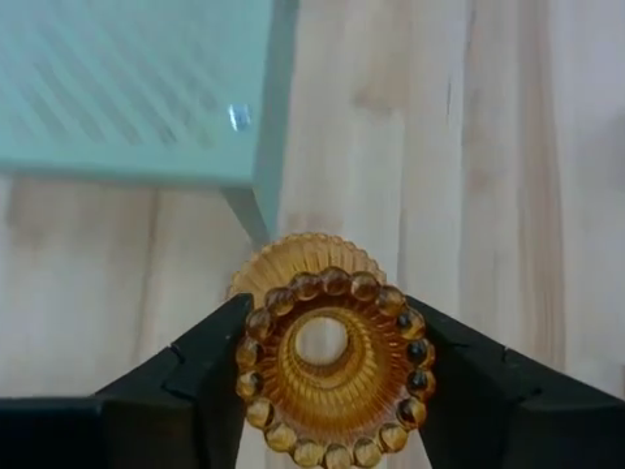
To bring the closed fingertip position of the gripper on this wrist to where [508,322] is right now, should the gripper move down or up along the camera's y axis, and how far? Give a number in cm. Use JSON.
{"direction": "down", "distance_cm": 5.0}

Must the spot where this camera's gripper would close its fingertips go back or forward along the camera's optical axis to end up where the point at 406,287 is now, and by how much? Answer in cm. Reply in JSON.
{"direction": "forward", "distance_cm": 23.4}

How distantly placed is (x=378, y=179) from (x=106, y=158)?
23.5 centimetres

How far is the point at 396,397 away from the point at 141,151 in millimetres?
154

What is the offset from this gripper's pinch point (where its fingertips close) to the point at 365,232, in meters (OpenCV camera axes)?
(0.040, -0.022, 0.242)

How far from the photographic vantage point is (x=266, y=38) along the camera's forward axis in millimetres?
202

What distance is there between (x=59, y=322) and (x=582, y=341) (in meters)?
0.41

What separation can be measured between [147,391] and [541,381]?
2.29 inches

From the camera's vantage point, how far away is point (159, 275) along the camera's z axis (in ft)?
1.06

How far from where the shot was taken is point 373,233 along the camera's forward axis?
35.2cm

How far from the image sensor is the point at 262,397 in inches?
3.15

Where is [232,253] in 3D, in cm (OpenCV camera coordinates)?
(-6.5, 1.5, 33.6)

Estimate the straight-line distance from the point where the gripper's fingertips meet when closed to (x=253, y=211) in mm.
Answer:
123

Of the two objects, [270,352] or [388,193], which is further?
[388,193]

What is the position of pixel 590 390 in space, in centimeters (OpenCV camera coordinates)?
(4.0, 2.3, 6.3)

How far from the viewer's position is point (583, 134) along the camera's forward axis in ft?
1.29

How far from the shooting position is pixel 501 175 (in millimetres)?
377

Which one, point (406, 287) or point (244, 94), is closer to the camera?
point (244, 94)

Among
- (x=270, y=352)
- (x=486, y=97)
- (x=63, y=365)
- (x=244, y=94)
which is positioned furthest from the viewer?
(x=486, y=97)

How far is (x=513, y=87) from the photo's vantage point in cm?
40.1

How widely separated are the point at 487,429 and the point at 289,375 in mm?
37

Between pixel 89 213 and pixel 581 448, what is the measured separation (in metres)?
0.36

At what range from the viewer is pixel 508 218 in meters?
0.37

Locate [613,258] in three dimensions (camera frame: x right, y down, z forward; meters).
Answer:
(0.251, 0.020, 0.365)

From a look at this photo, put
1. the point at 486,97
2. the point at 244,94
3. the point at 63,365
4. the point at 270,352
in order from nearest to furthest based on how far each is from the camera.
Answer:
1. the point at 270,352
2. the point at 244,94
3. the point at 63,365
4. the point at 486,97

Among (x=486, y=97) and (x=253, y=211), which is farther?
(x=486, y=97)

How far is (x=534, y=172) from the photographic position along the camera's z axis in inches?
14.98
